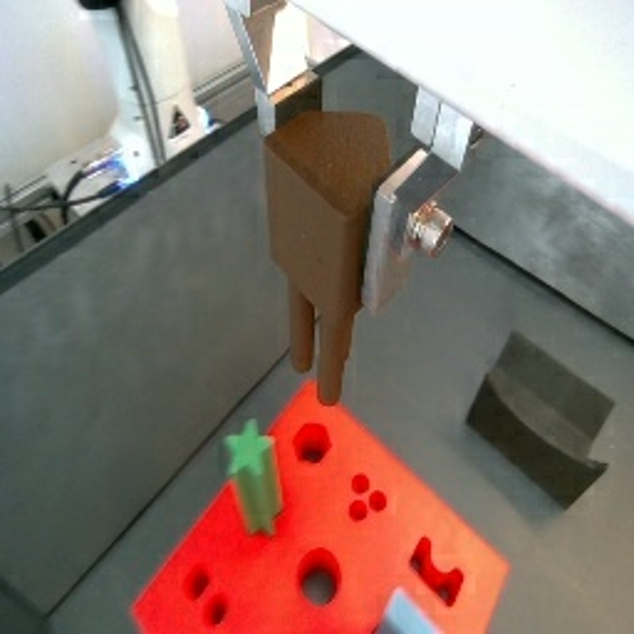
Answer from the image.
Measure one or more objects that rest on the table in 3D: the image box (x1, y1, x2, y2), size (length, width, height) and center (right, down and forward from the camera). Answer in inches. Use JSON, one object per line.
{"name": "black curved block", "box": [468, 334, 614, 508], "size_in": [4.6, 4.3, 2.5], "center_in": [10.0, 3.0, 17.2]}

